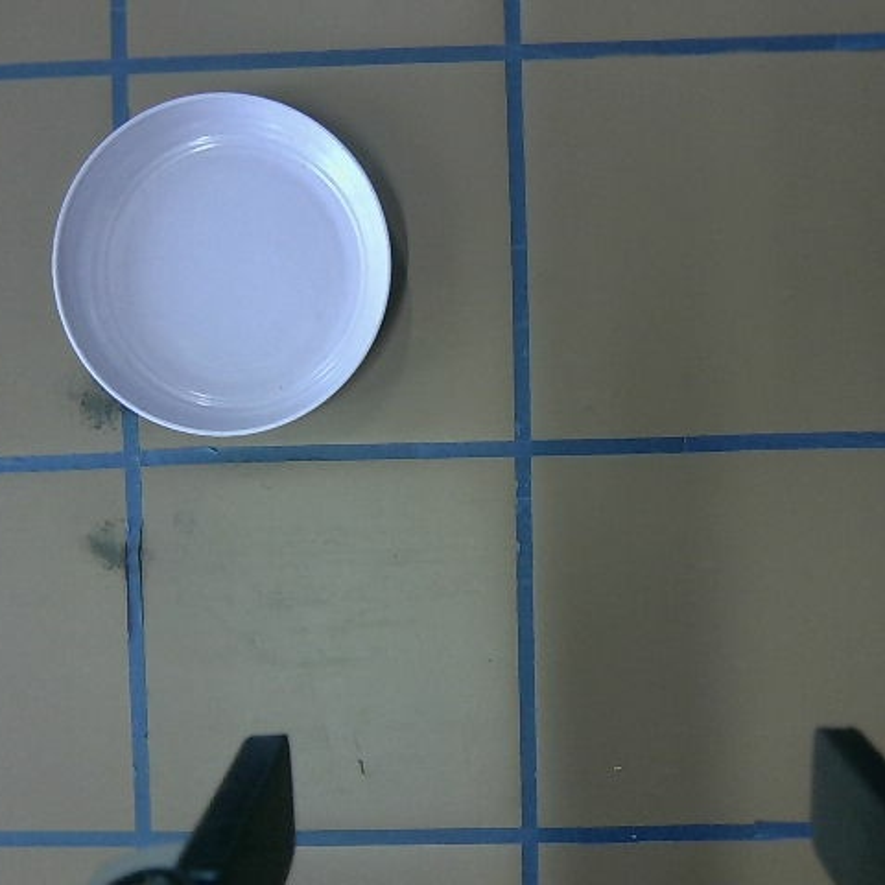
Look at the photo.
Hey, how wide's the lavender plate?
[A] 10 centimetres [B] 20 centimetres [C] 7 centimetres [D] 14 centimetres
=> B
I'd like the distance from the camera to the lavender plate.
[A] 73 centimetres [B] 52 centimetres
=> B
